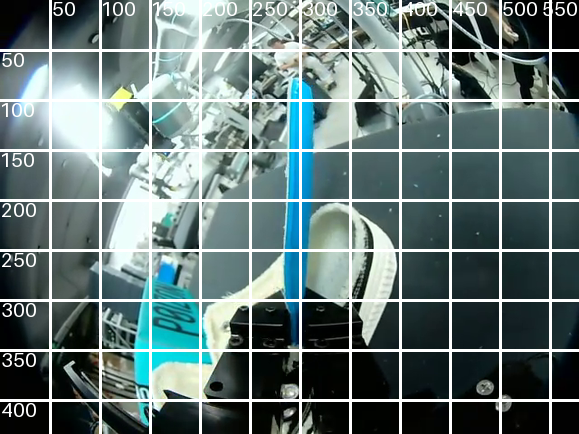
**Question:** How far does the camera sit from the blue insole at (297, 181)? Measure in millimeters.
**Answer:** about 76 millimetres

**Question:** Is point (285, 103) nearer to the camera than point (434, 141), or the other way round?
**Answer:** point (434, 141)

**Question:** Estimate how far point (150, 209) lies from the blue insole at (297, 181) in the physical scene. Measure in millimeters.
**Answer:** about 5078 millimetres

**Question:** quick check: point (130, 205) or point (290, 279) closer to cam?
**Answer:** point (290, 279)

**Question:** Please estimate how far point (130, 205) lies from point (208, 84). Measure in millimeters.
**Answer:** about 3876 millimetres

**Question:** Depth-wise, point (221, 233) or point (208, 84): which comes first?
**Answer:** point (221, 233)

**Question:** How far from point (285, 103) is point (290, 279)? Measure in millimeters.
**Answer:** about 2251 millimetres

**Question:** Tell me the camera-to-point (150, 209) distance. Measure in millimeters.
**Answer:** about 3705 millimetres

